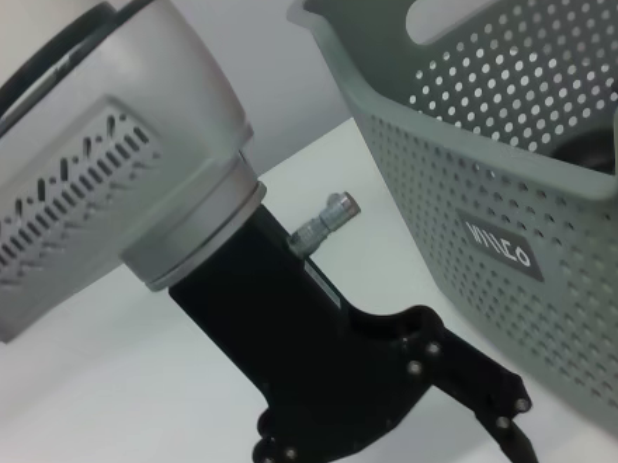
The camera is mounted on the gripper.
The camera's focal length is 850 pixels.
Can you tell how far the point at (170,181) is from the camera? Use a full sentence.
Answer: The range from the camera to the point at (170,181) is 24.0 cm.
Find the depth of the point at (597,159). Use a full sentence.
Answer: The scene depth at the point at (597,159) is 53.9 cm.
Looking at this photo, what's the depth of the point at (386,59)? Use a full sentence.
Answer: Seen from the camera, the point at (386,59) lies at a depth of 50.7 cm.
Distance of the point at (166,385) from camera < 100 cm?
Answer: Yes.
Is it the point at (306,336) or the point at (479,96) that's farther from the camera? Use a full sentence.
Answer: Of the point at (306,336) and the point at (479,96), the more remote from the camera is the point at (479,96).
I'd like the distance from the camera to the point at (450,326). Use a full sentence.
Answer: The point at (450,326) lies at roughly 49.3 cm from the camera.
